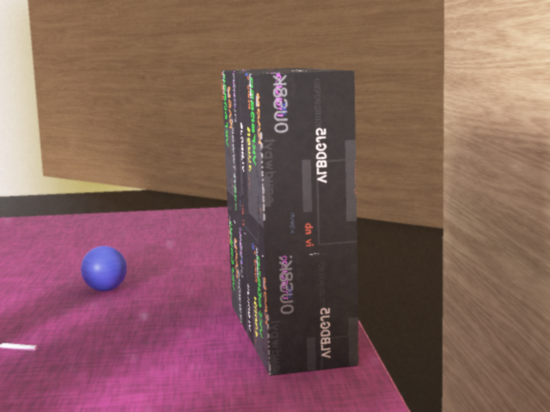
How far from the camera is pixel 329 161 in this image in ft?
1.646

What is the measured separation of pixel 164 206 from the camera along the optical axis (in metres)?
4.426

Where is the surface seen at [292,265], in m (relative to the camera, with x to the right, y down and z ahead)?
(0.011, 0.037, 0.509)

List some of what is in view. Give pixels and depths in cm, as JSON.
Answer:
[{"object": "ball", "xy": [103, 269], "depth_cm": 69.9}]

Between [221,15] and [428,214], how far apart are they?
5.183 ft

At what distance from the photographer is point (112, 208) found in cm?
442.8

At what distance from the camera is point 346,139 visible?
50.1 cm

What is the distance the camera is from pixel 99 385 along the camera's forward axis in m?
0.513

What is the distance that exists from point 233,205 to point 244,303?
7.5 cm

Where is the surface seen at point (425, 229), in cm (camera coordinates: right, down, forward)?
(67.6, 10.6, 365.3)

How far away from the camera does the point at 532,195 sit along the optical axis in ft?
2.657

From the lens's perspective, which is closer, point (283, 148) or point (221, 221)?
point (283, 148)

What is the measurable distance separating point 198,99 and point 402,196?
1.409m

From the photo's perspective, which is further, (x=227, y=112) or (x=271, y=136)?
(x=227, y=112)

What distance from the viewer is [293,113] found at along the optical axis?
1.613ft

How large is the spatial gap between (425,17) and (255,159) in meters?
3.211

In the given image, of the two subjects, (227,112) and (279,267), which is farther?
(227,112)

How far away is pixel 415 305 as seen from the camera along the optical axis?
2591 mm
